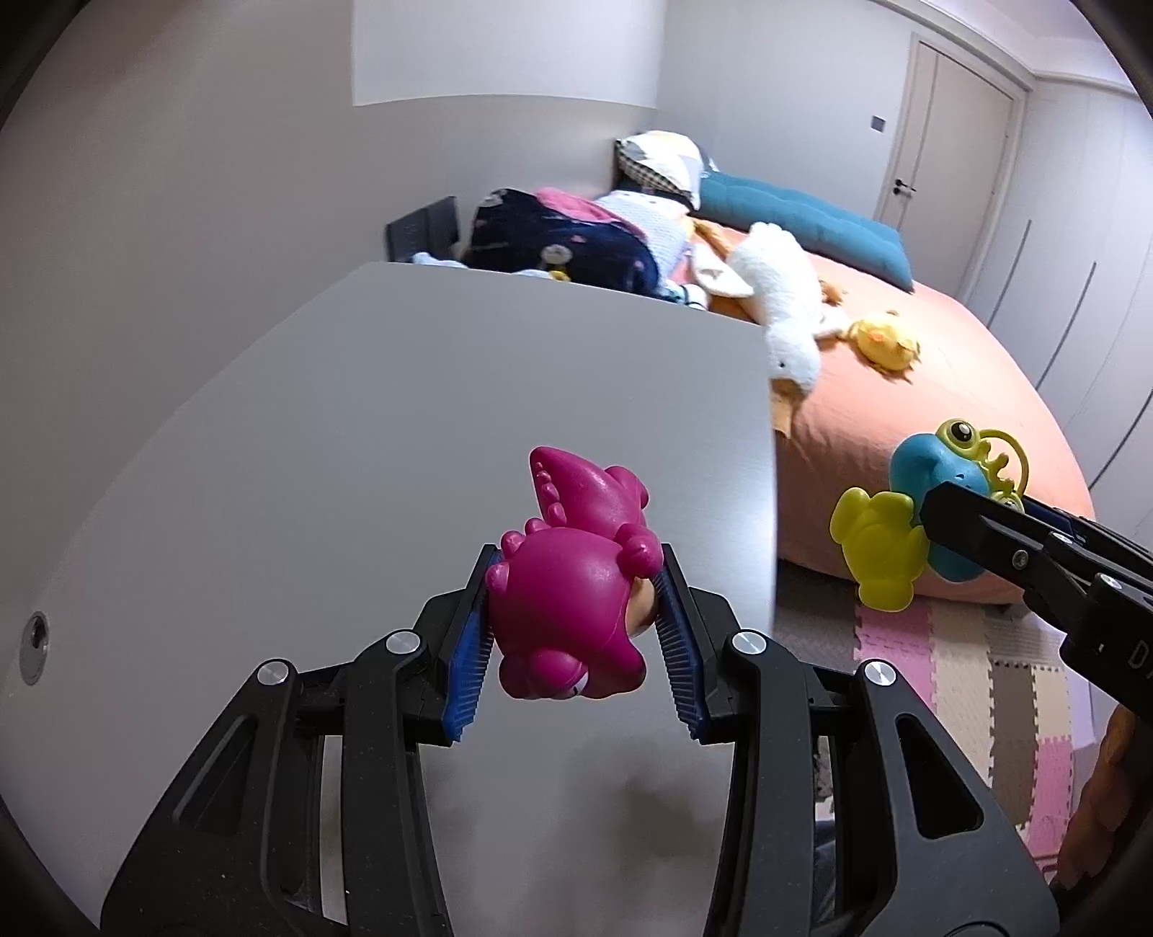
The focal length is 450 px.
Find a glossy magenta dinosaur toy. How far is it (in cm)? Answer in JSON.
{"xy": [570, 584], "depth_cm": 8.6}
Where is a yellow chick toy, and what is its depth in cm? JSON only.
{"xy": [878, 336], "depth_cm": 93.4}
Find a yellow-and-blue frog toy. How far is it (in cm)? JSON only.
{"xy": [878, 532], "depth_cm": 13.4}
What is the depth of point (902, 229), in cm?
213.0
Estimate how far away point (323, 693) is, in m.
0.06
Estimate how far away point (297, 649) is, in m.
0.17
